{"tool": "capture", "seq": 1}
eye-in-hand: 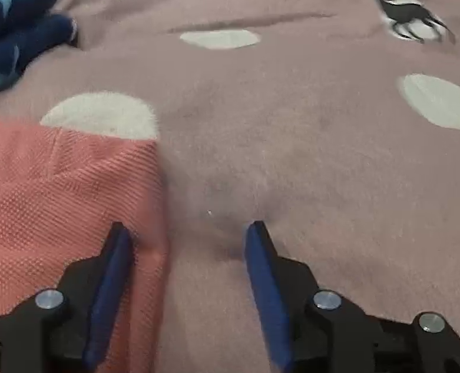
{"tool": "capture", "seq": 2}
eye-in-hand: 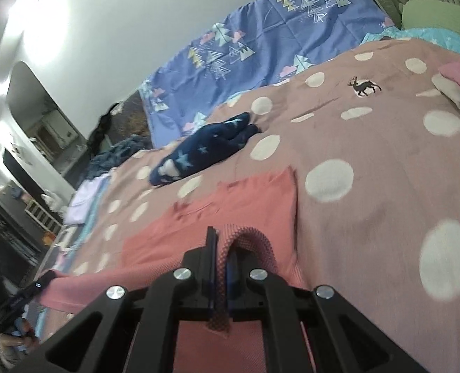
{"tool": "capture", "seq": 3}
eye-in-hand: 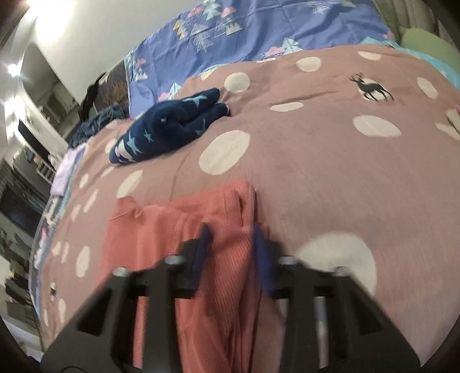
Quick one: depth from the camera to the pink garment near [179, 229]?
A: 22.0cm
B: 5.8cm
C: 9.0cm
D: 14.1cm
D

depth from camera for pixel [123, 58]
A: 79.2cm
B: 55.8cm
A

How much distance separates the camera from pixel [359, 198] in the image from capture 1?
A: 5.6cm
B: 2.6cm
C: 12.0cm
C

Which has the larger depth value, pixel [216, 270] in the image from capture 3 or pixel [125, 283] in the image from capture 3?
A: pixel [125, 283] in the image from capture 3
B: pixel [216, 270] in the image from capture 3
B

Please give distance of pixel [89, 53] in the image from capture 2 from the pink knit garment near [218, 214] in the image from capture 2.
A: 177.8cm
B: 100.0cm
A

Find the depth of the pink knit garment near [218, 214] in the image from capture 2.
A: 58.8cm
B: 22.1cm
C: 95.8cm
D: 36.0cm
D

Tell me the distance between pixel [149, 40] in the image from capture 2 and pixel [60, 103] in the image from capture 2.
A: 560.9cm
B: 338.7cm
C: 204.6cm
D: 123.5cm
D

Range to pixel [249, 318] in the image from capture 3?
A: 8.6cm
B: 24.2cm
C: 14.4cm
A

